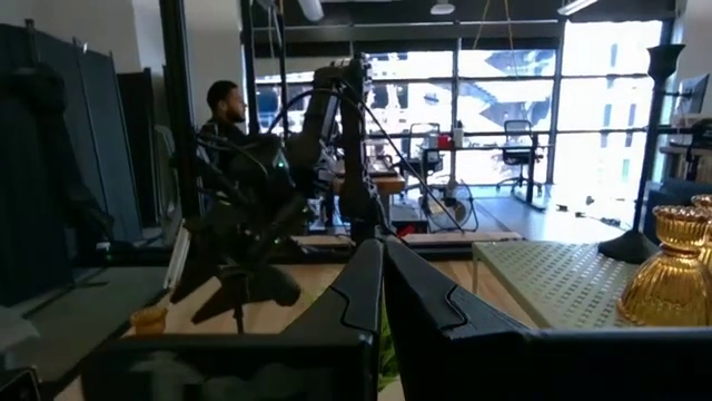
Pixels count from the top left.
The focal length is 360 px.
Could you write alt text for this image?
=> A wrist-camera view past closed black gripper jaws into a workspace with robot arms, a seated man and large bright windows.
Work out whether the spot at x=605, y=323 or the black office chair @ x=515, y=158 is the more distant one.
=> black office chair @ x=515, y=158
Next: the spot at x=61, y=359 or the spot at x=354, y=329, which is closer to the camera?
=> spot at x=354, y=329
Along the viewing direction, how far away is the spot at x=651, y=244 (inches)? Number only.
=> 15.9
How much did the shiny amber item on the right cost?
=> Can't tell from the photo.
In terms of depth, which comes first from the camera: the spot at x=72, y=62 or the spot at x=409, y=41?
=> spot at x=72, y=62
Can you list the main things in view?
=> In view are black gripper jaws, robot arms, a bearded man, office chairs, a fan, a perforated light-coloured surface, gold-coloured ribbed vessels, dark partitions and large windows.
